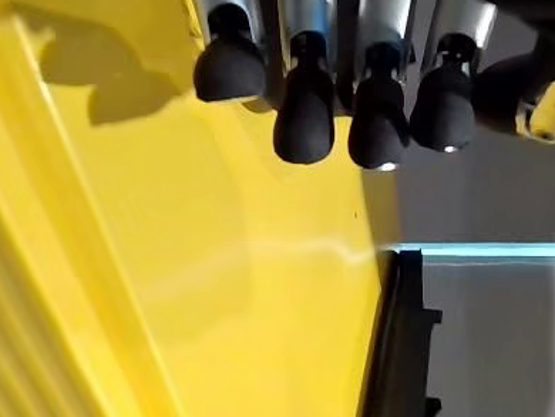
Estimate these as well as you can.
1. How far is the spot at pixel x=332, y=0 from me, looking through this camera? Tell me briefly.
Relative to the camera, the spot at pixel x=332, y=0 sits at a depth of 9.9 cm.
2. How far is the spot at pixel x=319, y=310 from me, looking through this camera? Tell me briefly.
Relative to the camera, the spot at pixel x=319, y=310 sits at a depth of 25.4 cm.
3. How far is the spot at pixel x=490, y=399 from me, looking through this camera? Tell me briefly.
Relative to the camera, the spot at pixel x=490, y=399 sits at a depth of 97.8 cm.
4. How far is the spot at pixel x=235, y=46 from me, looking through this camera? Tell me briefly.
Relative to the camera, the spot at pixel x=235, y=46 sits at a depth of 10.4 cm.
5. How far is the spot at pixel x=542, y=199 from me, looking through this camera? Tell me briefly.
Relative to the camera, the spot at pixel x=542, y=199 sits at a depth of 76.4 cm.
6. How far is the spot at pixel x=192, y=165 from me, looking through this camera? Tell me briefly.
Relative to the camera, the spot at pixel x=192, y=165 sits at a depth of 14.9 cm.
